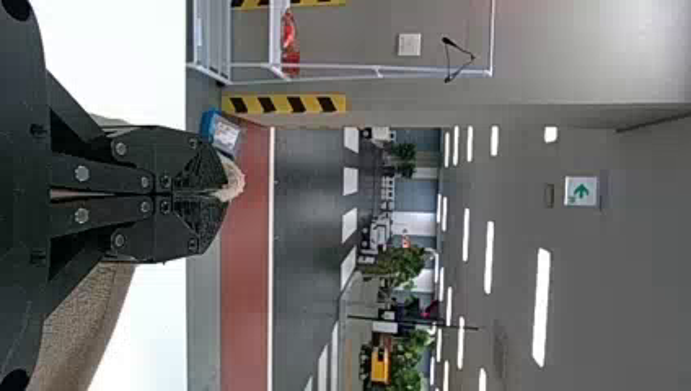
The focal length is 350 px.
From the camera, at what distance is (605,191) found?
2.70 metres

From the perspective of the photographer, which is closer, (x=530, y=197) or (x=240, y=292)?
(x=240, y=292)

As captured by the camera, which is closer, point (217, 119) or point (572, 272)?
point (217, 119)

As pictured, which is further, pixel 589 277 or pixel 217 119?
pixel 589 277

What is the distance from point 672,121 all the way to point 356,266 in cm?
726.3

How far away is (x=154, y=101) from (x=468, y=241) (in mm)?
8115

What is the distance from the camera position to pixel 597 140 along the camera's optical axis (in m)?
2.84

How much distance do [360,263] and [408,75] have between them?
752.4cm

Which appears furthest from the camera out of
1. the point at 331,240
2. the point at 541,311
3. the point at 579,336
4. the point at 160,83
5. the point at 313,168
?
the point at 331,240

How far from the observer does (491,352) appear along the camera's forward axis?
5736mm

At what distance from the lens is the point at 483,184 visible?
7046mm

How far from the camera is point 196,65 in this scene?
1834mm

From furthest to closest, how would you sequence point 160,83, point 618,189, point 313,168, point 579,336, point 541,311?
1. point 313,168
2. point 541,311
3. point 579,336
4. point 618,189
5. point 160,83

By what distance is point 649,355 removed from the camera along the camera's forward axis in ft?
7.14

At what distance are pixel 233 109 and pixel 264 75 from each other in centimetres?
30.6

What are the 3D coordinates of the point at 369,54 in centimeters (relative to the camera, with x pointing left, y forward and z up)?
(-13.7, 205.2, 81.3)

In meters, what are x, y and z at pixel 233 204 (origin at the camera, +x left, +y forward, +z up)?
(0.791, 2.498, -0.074)

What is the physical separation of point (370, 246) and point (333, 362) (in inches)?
155.38

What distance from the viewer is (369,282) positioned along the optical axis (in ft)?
31.79

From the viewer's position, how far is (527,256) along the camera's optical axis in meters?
4.39

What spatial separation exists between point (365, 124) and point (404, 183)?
1226.5 centimetres

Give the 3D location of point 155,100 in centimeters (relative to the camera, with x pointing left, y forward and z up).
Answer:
(27.9, 51.5, 13.8)

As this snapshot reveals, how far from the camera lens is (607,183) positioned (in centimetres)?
268.3
